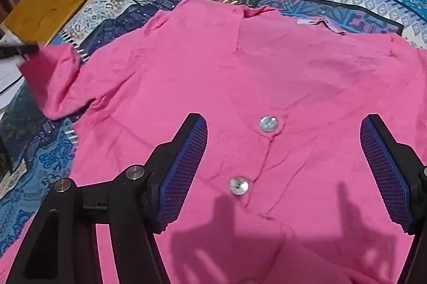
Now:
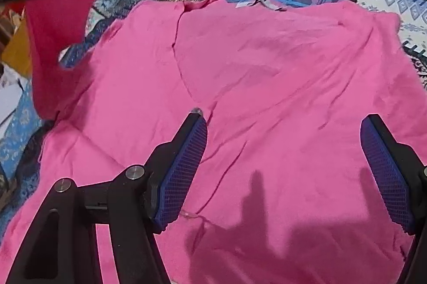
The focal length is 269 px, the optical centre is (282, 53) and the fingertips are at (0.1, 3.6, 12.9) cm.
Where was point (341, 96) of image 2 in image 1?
[394, 118]
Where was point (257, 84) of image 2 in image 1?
[325, 100]
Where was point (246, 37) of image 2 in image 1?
[313, 55]
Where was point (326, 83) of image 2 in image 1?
[383, 106]
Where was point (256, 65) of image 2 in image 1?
[324, 83]
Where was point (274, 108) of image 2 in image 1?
[339, 123]
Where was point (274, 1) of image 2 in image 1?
[332, 23]
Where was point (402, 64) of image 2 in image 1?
out of view
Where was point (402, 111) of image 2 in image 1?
out of view
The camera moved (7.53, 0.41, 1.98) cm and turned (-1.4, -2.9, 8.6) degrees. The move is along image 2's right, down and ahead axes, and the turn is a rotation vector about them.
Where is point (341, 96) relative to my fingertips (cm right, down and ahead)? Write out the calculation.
In image 1: (394, 118)
Lens distortion: too large to triangulate
Depth by eye ~ 19.4 cm
Right of the camera ~ 4.4 cm
Down from the camera ~ 3.2 cm
Offset = (right, down, depth) - fingertips = (4.4, 3.2, 19.4) - (0.1, 3.6, 12.9) = (4.3, -0.4, 6.5) cm
Between the fingers? no
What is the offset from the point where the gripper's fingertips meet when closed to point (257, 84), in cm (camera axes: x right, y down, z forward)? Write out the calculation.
In image 1: (325, 100)
Lens distortion: small
Corrected for the turn = (325, 100) rotated by (1.4, 2.9, -8.6) degrees = (345, 86)
Shift in x = 345 - 257 = 88 px
Pixels from centre = 345 - 282 = 63 px
Depth = (focal length * move right - pixels from centre * move ahead) / shift = (269 * 7.53 - 63 * 1.98) / 88 = (2025.57 - 124.74) / 88 = 1900.83 / 88 = 21.6 cm
Right of the camera = (x - centre x) * depth / focal length = (257 - 282) * 21.6 / 269 = -2.0 cm
Down from the camera = (y - centre y) * depth / focal length = (84 - 53) * 21.6 / 269 = 2.5 cm
Offset = (right, down, depth) - fingertips = (-2.0, 2.5, 21.6) - (0.1, 3.6, 12.9) = (-2.1, -1.1, 8.7) cm
Between the fingers? no
